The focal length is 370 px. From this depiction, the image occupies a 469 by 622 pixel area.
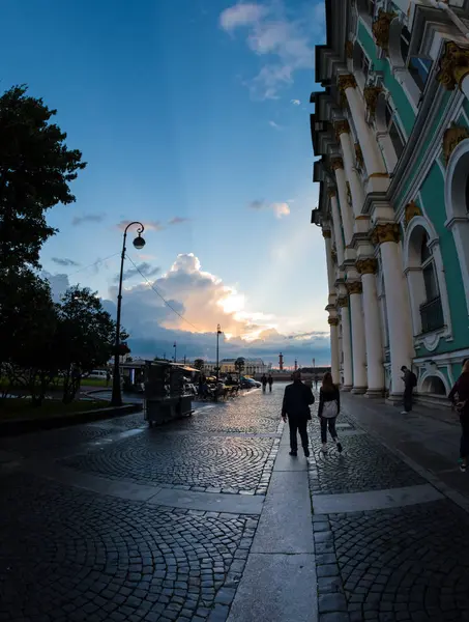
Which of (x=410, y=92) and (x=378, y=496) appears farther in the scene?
(x=410, y=92)

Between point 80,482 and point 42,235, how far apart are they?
910cm

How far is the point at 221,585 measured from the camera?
299cm

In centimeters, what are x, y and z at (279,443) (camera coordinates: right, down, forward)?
(109, 323, 909)

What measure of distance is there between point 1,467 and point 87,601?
5328mm

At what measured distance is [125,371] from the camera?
4397 centimetres

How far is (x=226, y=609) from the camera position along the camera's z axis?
8.80 ft

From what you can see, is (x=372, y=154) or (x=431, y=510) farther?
(x=372, y=154)

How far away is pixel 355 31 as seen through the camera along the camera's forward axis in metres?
20.7

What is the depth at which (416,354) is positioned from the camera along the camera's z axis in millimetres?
15875

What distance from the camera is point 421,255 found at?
16422 millimetres

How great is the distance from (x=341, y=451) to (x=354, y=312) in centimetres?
1794

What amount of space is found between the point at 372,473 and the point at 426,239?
12.9m

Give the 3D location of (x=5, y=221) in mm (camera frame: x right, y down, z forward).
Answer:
(-7151, -2799, 11617)

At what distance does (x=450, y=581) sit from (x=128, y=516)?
3.36 meters

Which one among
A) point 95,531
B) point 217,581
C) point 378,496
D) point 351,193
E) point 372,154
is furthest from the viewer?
point 351,193

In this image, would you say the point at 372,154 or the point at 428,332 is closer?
the point at 428,332

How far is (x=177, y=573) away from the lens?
125 inches

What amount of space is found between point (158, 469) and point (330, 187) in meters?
32.1

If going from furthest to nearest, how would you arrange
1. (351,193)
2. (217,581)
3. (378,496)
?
(351,193), (378,496), (217,581)

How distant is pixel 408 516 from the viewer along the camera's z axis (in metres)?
4.20

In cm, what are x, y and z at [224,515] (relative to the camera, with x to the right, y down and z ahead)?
(-12, 246, 446)

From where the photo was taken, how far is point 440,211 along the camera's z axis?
13.0 meters
